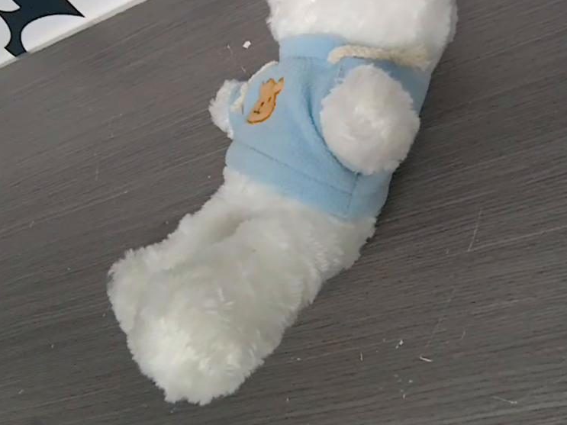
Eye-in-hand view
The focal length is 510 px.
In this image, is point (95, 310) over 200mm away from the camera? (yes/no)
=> Yes.
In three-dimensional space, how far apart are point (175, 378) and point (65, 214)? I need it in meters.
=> 0.329m.
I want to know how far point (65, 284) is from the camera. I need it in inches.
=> 18.7in.
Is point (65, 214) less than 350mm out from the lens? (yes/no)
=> No.
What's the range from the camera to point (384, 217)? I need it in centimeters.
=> 35.4cm.
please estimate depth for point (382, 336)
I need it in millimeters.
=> 325mm.
